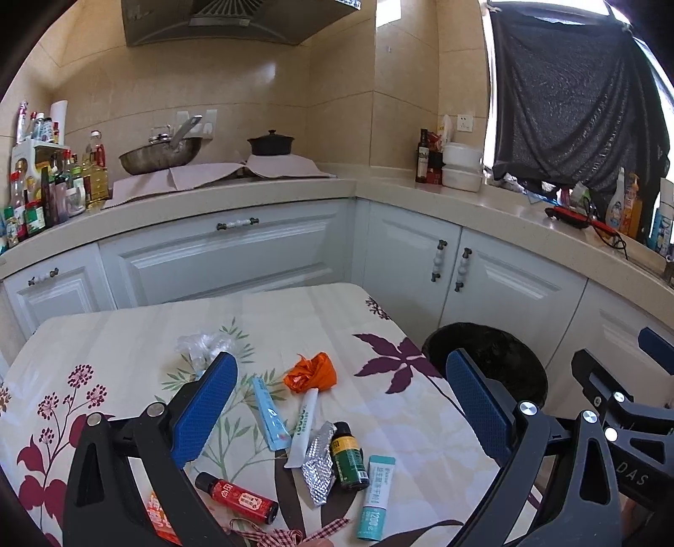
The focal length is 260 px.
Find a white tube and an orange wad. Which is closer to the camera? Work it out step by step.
White tube: pixel (303, 425), depth ≈ 21.5 cm
Orange wad: pixel (311, 372), depth ≈ 26.6 cm
Comparison: 21.5 < 26.6
Closer: white tube
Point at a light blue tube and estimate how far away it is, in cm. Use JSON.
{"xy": [269, 414], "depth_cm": 22.7}
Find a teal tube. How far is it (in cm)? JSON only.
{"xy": [374, 496], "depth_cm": 16.1}
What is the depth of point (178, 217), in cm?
51.7
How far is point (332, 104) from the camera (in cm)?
96.6
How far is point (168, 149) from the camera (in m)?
0.560
